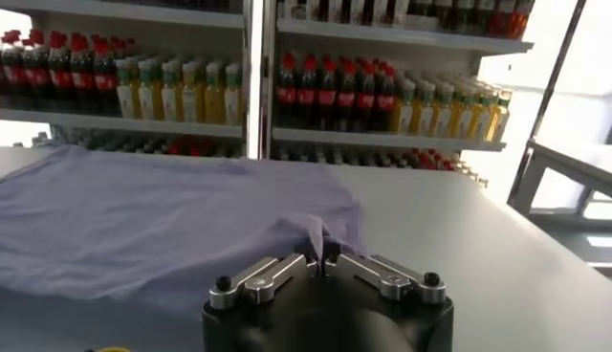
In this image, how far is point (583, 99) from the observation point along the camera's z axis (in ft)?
6.011

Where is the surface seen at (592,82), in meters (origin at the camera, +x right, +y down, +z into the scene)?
(1.611, -0.553, 1.794)

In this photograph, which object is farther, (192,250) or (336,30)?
(336,30)

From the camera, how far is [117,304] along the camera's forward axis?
27.7cm

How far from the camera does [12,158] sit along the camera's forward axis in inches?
21.34

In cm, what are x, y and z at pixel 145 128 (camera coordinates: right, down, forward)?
(-56.9, -17.7, 109.4)

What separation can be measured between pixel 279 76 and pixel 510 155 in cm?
155.8

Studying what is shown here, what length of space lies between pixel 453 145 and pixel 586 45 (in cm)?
125.2

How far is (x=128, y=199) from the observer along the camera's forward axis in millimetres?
454

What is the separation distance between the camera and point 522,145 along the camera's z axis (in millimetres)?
1872

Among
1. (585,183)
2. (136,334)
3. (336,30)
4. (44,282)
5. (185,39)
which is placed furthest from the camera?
(185,39)

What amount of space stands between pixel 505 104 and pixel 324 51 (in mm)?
739

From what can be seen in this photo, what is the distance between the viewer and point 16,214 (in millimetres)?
396

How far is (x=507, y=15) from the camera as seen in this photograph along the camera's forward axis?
1066 mm

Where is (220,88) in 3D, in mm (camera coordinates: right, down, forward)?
(-310, -316, 1096)

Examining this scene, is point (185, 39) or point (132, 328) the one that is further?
point (185, 39)

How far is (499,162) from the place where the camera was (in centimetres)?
192.4

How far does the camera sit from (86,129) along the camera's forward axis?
1313mm

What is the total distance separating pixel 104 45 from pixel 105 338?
1.105m

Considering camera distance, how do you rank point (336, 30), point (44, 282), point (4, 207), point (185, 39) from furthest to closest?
point (185, 39), point (336, 30), point (4, 207), point (44, 282)

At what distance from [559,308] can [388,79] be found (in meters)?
0.909

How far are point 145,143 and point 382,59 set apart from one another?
1.081 metres
